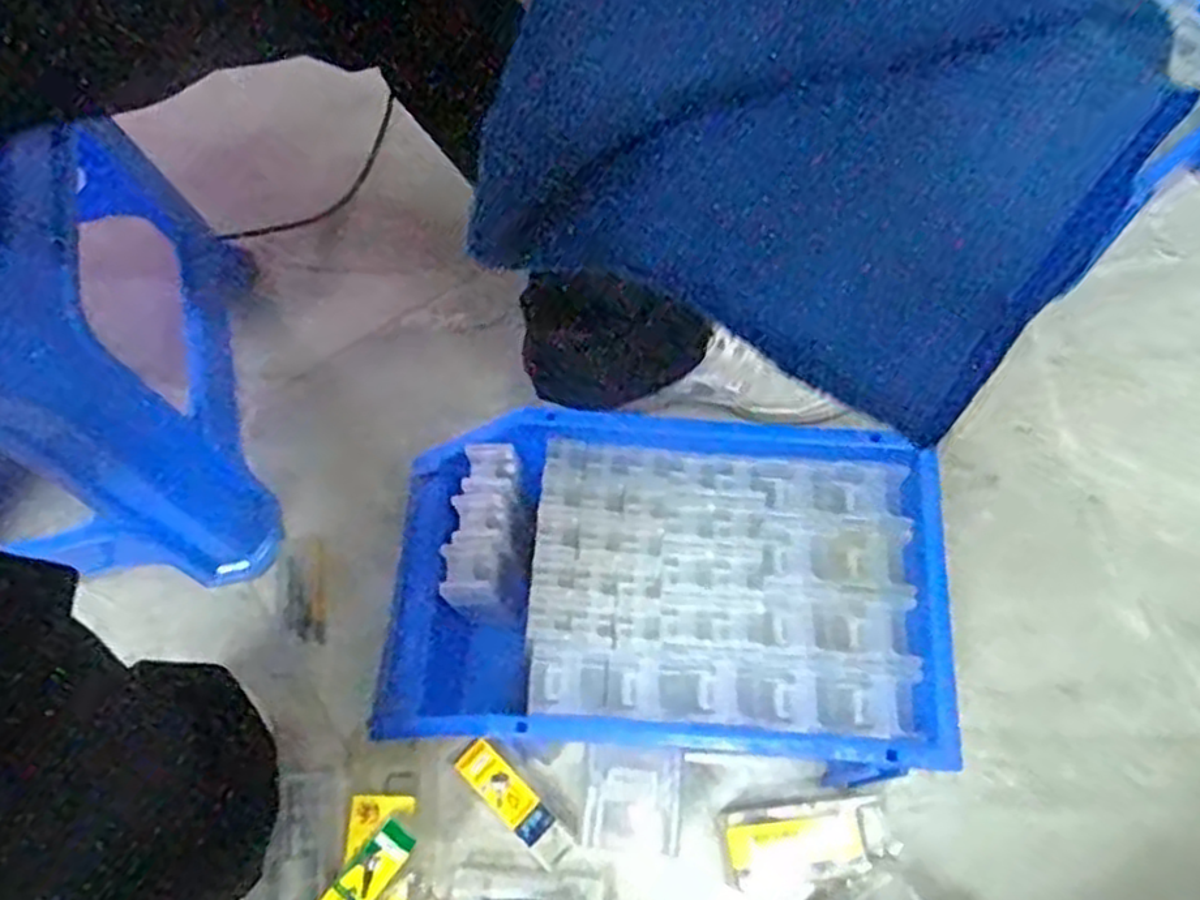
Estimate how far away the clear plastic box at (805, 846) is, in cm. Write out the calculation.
Opposite edges: (723, 852), (888, 832)
Real size ≈ 10.9 cm
Size in the image = √((888 − 723)² + (852 − 832)²) = 166 px
Focal length ≈ 910 px
Distance = focal length × real size ÷ size in the image = 910 × 10.9 ÷ 166 = 59.8 cm
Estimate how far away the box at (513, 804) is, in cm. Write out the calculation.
Opposite edges: (466, 747), (564, 855)
Real size ≈ 9.9 cm
Size in the image = √((564 − 466)² + (855 − 747)²) = 146 px
Distance = focal length × real size ÷ size in the image = 910 × 9.9 ÷ 146 = 61.7 cm
